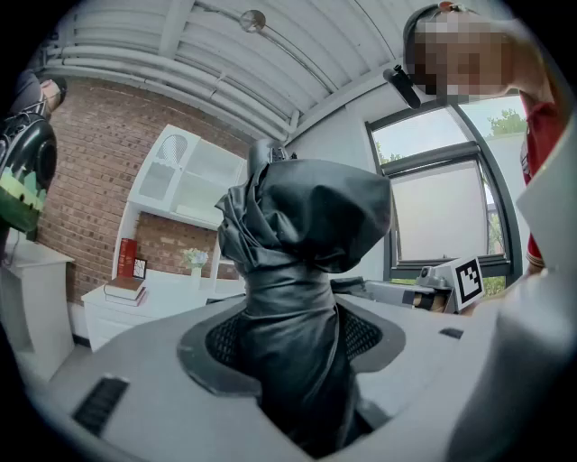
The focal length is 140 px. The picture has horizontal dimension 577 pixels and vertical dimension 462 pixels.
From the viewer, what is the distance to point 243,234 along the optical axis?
0.306ft

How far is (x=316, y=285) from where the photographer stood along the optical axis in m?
0.091

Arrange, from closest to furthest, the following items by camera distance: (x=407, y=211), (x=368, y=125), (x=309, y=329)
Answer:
(x=309, y=329) → (x=407, y=211) → (x=368, y=125)

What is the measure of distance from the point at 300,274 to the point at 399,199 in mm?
1216

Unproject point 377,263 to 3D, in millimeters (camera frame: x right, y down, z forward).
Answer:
(564, 217, 773)

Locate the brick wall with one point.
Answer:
(100, 172)

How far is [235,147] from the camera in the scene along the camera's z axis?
4.638ft

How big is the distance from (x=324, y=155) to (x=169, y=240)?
1634mm

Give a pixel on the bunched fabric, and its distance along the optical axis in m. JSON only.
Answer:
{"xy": [297, 272], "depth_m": 0.090}

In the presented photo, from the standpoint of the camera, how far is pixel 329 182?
8.4 centimetres

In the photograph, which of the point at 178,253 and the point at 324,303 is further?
the point at 178,253

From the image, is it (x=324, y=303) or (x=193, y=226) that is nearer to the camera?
(x=324, y=303)

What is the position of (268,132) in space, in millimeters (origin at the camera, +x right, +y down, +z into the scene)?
(-257, -1192, 1437)

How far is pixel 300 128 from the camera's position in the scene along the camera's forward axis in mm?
1575

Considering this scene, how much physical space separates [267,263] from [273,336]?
0.049 meters

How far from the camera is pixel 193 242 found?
106.1 cm

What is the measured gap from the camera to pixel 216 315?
7.1 centimetres

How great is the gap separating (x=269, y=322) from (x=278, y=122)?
174.7 cm

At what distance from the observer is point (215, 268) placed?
94.0 centimetres
